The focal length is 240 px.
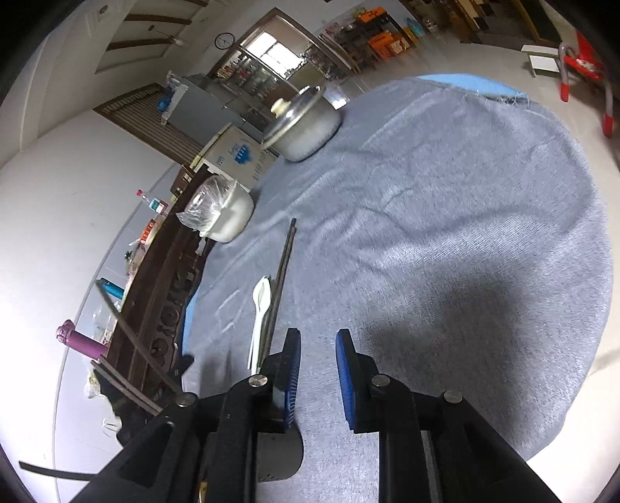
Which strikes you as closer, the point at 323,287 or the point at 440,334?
the point at 440,334

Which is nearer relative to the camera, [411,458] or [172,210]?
[411,458]

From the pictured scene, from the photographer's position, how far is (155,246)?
2.044ft

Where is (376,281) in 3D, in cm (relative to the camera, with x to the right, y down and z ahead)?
(5.9, 0.8, 22.0)

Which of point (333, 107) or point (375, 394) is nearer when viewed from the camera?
point (375, 394)

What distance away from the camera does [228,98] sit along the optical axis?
7.751ft

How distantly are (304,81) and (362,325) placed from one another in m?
5.203

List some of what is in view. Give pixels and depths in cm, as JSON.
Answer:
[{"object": "spoon", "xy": [259, 313], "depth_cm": 33.0}]

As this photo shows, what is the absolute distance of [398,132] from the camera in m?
0.304

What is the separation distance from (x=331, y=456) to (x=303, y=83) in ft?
17.456

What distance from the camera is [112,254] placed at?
127.9 cm

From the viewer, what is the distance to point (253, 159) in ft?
7.019

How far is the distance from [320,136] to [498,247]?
0.443 m

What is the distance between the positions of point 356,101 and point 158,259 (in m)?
0.730

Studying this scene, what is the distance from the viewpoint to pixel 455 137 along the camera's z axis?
21.7 cm

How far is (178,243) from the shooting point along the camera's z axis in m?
0.699

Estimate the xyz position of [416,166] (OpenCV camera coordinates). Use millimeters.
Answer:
(122, -128, 246)

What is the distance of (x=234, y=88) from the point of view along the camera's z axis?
2.867m
